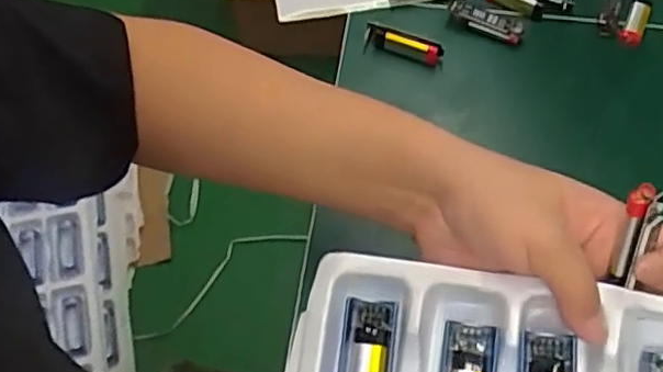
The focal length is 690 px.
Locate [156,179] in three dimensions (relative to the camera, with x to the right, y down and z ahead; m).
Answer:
(-0.339, -0.016, 1.400)

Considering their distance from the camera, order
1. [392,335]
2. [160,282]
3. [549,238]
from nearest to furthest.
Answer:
[549,238] → [392,335] → [160,282]

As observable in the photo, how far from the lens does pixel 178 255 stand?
4.513ft

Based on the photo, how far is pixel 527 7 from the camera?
0.600m

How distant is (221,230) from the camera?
1.374 metres

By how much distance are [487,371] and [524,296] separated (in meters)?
0.041

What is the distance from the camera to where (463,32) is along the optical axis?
0.587 metres

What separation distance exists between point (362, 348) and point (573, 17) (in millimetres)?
389

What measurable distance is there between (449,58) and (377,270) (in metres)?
0.273

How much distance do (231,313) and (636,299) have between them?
1.066 m

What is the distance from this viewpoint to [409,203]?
0.367 meters

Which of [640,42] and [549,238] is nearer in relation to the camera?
[549,238]

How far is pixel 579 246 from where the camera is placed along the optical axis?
33.2cm

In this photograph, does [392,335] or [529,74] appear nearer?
[392,335]

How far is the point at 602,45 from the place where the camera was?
23.25 inches

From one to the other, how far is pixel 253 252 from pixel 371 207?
99.8 cm

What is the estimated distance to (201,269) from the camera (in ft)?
4.477

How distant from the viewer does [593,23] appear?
0.596m

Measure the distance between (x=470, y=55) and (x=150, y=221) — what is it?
36.95 inches

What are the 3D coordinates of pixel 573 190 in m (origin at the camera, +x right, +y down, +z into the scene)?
(0.121, 0.002, 0.339)

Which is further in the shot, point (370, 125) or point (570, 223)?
point (370, 125)

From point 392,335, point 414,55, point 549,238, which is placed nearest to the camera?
point 549,238

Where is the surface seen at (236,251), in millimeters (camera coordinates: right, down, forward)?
(-179, 124, 1368)
